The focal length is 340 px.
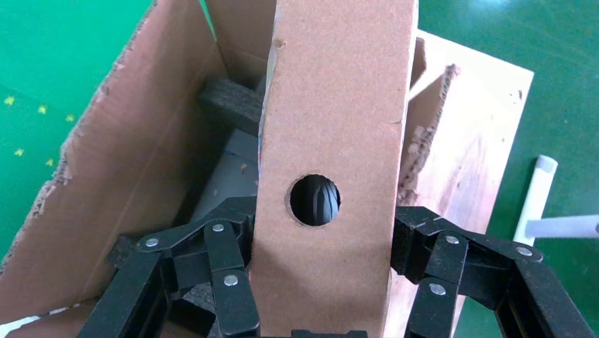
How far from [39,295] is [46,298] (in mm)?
16

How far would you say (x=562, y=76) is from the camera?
550mm

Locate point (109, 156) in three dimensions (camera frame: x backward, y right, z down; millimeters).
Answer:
(-358, -204, -13)

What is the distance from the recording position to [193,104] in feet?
1.562

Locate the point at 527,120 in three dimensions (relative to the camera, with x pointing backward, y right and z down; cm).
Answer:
(-54.0, 36.1, -7.7)

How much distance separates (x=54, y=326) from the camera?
1.130 feet

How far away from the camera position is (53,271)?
33.5cm

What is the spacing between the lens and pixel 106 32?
0.543 meters

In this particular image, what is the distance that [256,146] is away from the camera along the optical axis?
52.7cm

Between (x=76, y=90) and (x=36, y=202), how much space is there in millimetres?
305

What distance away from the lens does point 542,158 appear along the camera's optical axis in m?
0.529

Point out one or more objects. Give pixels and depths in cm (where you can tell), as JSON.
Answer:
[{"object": "box", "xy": [335, 142]}, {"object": "carton", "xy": [116, 182], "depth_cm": 38.4}]

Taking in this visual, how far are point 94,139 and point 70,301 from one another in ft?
0.663

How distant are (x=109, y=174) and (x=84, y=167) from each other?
41mm

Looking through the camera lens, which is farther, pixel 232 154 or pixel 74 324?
pixel 232 154

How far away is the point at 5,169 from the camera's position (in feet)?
1.674

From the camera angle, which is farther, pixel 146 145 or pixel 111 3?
pixel 111 3
